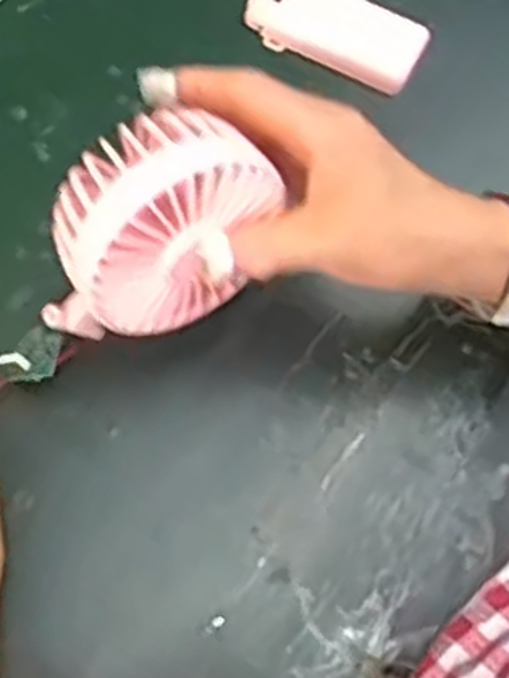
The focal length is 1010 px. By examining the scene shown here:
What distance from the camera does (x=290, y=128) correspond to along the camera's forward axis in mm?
380

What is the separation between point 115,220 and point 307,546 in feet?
0.578

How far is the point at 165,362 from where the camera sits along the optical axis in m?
0.471

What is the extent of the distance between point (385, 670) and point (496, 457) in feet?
0.343

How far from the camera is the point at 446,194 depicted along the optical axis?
393 millimetres

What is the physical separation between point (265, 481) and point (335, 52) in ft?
0.754

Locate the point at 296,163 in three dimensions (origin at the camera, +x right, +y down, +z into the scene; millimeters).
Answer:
(16, -67, 381)

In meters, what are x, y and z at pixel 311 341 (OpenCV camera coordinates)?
(0.026, 0.000, 0.483)

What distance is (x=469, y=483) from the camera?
18.23 inches

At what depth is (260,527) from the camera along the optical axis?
45.0 centimetres

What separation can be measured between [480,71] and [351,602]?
0.909 feet

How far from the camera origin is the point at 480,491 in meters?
0.461

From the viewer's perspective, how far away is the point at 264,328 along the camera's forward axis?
48.3 centimetres

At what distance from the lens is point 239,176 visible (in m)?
0.367

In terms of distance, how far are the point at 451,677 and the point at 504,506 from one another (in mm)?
126

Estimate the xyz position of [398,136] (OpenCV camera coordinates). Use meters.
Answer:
(0.076, -0.108, 0.536)

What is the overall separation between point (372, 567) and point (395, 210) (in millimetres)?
159

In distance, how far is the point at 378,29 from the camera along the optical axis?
533 mm
